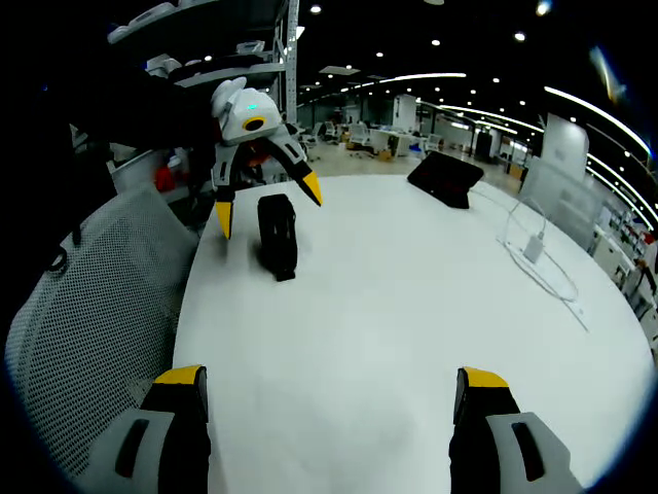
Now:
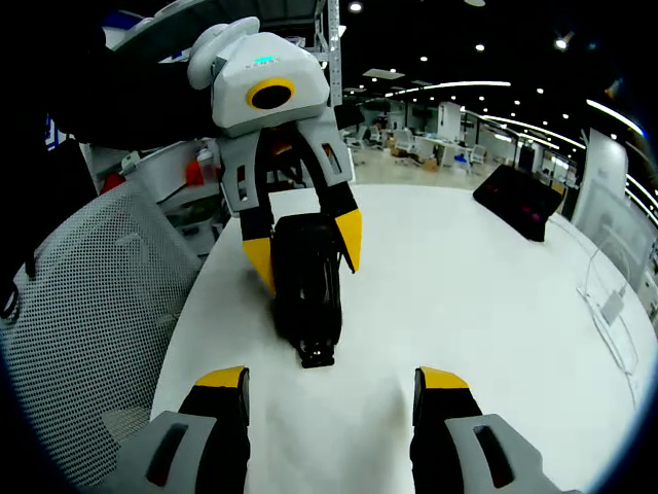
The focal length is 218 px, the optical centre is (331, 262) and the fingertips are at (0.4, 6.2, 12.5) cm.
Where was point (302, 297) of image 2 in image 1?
[275, 233]
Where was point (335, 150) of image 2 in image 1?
[293, 147]
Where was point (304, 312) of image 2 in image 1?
[276, 246]
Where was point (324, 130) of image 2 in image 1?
[284, 137]
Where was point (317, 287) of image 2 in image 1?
[286, 228]
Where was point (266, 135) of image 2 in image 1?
[244, 145]
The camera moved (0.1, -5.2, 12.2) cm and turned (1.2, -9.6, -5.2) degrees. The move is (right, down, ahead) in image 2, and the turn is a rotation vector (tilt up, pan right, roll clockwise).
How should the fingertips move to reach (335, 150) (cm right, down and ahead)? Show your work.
Match in image 1: (293, 147)
Lens distortion: too large to triangulate
Estimated depth ≈ 14.4 cm
Right of the camera ≈ 0.3 cm
Down from the camera ≈ -8.2 cm
From the fingertips = (right, down, depth) - fingertips = (0.3, -8.2, 14.4) - (0.4, 6.2, 12.5) = (-0.1, -14.4, 1.9) cm
Between the fingers? no
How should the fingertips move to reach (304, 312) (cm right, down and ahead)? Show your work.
Match in image 1: (276, 246)
Lens distortion: small
Corrected for the turn = (276, 246) rotated by (-1.2, 9.6, 5.2) degrees = (315, 248)
Parallax in y = 248 - 312 = -64 px
Pixels from centre = 248 - 262 = -14 px
Depth = (focal length × move down - pixels from centre × move ahead) / parallax = (218 × (-5.2) - (-14) × 12.2) / (-64) = (-1133.6 - (-170.8)) / (-64) = -962.8 / (-64) = 15.0 cm
Right of the camera = (x - centre x) × depth / focal length = (304 - 331) × 15.0 / 218 = -1.9 cm
Down from the camera = (y - centre y) × depth / focal length = (312 - 262) × 15.0 / 218 = 3.4 cm
From the fingertips = (right, down, depth) - fingertips = (-1.9, 3.4, 15.0) - (0.4, 6.2, 12.5) = (-2.3, -2.8, 2.5) cm
Between the fingers? no
